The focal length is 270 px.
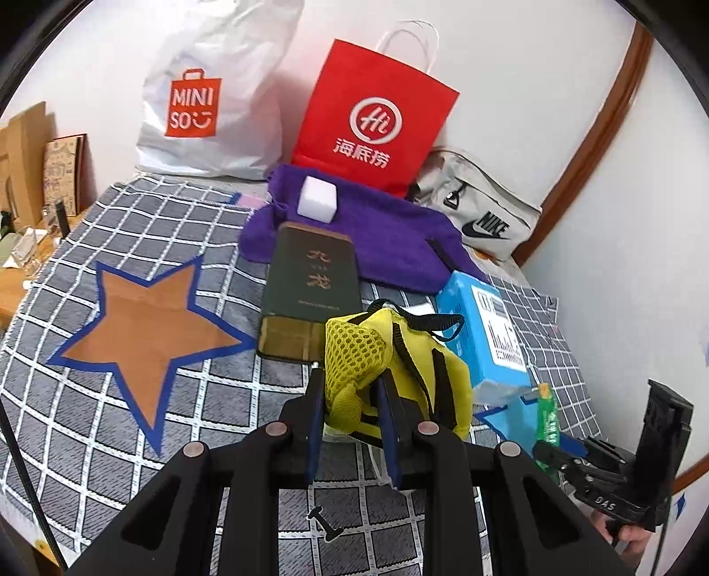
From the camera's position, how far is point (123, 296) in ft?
0.63

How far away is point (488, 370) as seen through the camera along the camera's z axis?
0.24 meters

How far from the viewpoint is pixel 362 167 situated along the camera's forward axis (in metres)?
0.44

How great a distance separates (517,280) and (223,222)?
2.090ft

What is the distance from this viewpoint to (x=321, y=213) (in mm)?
371

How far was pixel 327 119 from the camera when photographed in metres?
0.37

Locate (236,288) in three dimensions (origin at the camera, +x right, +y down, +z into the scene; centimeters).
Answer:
(-11.1, -1.9, 25.0)

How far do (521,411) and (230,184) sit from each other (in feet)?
1.77

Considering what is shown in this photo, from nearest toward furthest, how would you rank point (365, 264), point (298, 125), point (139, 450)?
point (139, 450), point (365, 264), point (298, 125)

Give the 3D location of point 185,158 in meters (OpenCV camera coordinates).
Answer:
(-0.249, -0.227, 0.311)

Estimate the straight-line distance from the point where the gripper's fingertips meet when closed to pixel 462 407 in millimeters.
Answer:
64

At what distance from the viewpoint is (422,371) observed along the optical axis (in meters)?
0.13

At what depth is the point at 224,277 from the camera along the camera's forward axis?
0.25 metres

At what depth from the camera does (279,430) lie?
7.5cm

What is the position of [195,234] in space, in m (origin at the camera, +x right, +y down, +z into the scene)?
(-0.184, -0.088, 0.279)

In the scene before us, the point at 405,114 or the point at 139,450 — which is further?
the point at 405,114

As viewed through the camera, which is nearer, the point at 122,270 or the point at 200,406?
the point at 200,406

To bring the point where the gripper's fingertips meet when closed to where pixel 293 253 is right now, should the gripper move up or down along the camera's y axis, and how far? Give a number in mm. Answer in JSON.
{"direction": "up", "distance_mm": 82}

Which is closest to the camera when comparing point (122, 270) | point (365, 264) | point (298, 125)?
point (122, 270)

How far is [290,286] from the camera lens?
0.20 m

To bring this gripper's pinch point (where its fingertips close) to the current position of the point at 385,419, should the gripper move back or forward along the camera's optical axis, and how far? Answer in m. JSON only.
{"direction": "back", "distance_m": 0.040}

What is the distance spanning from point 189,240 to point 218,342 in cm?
14.3

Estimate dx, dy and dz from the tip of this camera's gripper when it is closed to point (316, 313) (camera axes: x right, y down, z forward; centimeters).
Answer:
(-2.4, -3.1, 6.5)

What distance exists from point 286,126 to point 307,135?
0.07 m

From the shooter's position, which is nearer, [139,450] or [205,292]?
[139,450]

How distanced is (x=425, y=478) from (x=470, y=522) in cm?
2.4

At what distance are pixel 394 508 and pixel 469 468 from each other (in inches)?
6.41
